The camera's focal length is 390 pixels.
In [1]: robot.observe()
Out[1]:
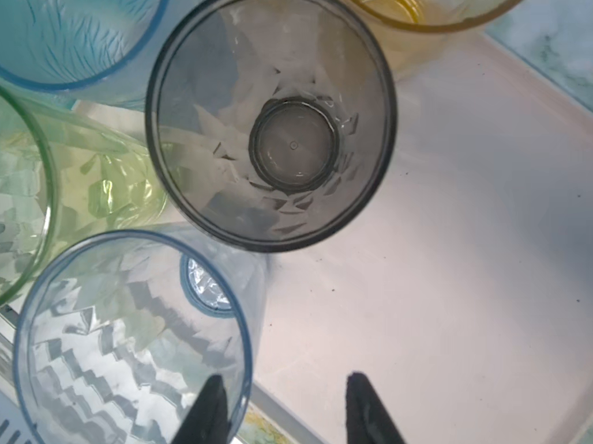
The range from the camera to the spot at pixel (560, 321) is 0.272 metres.
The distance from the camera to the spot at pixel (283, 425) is 0.281 metres.
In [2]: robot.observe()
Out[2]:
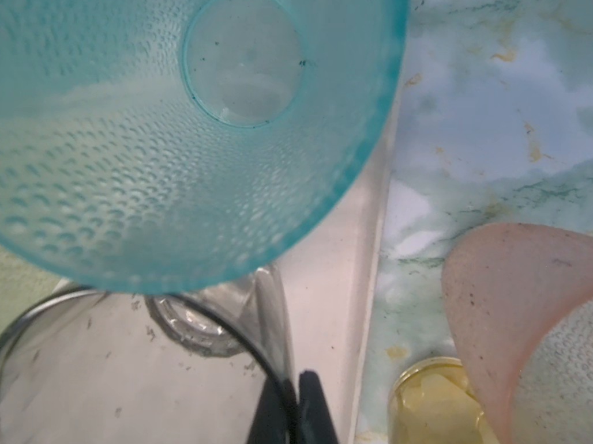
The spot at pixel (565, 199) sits 0.182 metres from the camera.
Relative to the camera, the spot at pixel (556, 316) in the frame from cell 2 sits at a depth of 0.110 metres.
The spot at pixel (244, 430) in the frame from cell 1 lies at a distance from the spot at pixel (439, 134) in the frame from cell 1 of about 0.230 metres.
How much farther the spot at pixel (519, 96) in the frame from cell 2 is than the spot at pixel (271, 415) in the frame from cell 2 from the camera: 0.087 metres.
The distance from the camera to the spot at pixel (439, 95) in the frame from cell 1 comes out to 0.260 metres.
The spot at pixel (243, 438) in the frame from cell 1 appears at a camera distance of 0.282 metres.
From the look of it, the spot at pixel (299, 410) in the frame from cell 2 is 0.084 metres from the camera.
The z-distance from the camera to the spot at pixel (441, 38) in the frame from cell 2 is 0.161 metres.
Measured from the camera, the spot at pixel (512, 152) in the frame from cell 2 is 0.176 metres away.
